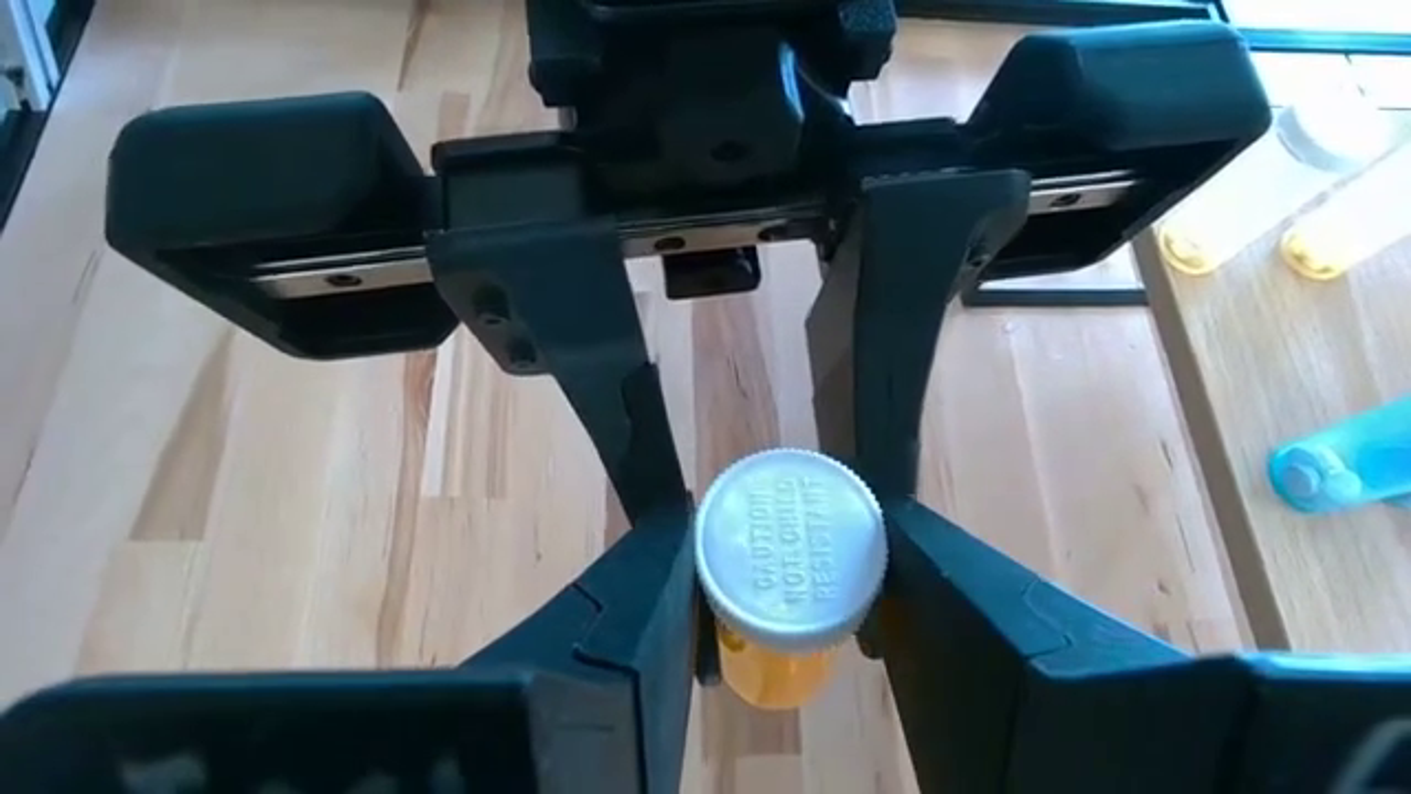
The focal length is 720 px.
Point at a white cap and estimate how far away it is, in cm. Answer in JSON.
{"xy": [790, 530], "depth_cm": 9.2}
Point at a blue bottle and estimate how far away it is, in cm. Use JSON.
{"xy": [1339, 470], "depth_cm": 20.1}
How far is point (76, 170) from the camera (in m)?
0.382
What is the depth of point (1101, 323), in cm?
40.6
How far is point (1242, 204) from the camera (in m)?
0.253
